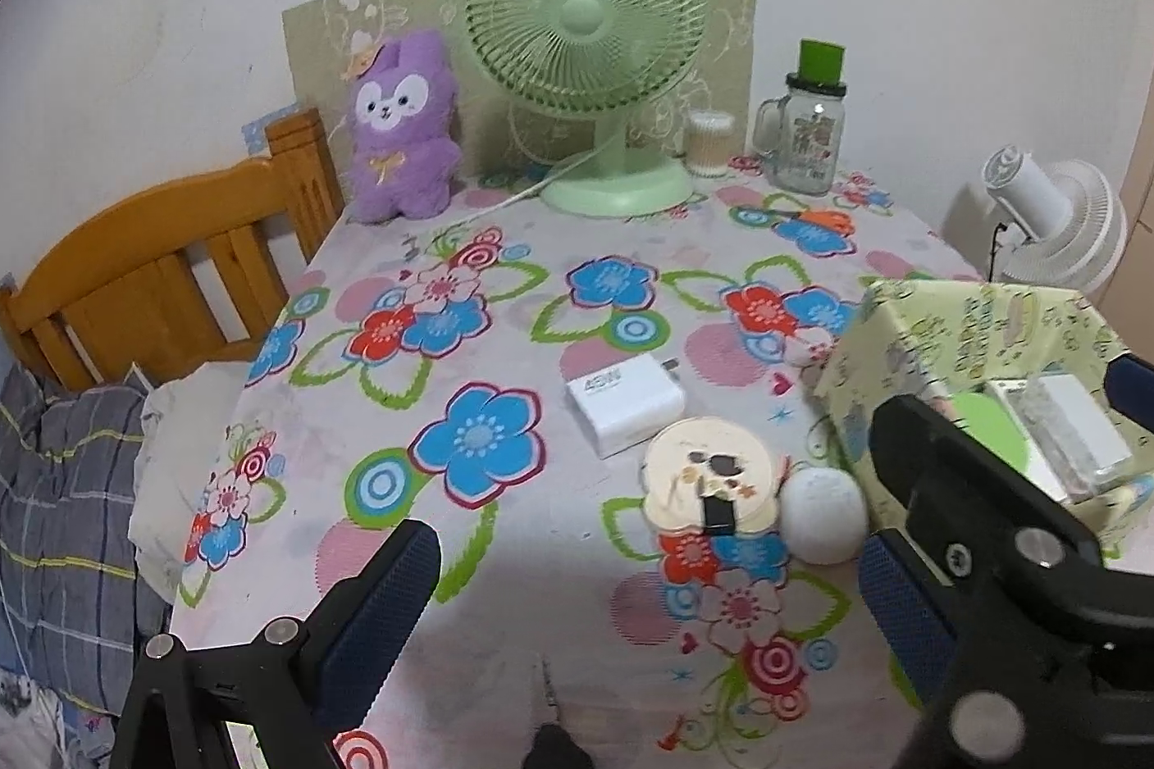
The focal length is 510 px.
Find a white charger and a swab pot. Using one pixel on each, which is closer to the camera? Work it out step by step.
White charger: pixel (625, 399), depth ≈ 28.1 cm
Swab pot: pixel (711, 139), depth ≈ 55.3 cm
Depths: 28.1 < 55.3
Closer to the camera: white charger
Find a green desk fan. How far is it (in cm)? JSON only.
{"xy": [587, 53], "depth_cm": 34.5}
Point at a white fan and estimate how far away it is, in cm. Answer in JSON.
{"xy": [1060, 226], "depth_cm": 59.1}
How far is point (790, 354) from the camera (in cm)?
34.7
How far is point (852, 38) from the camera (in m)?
0.55
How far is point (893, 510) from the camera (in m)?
0.22
